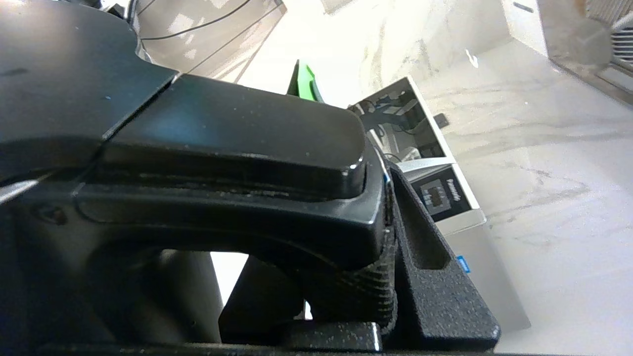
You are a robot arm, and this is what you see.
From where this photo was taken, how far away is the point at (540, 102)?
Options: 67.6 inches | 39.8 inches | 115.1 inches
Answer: 39.8 inches
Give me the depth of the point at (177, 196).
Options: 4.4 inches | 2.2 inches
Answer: 2.2 inches
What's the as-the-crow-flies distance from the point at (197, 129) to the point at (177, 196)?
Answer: 0.5 inches
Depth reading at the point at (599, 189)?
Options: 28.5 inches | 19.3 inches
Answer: 28.5 inches
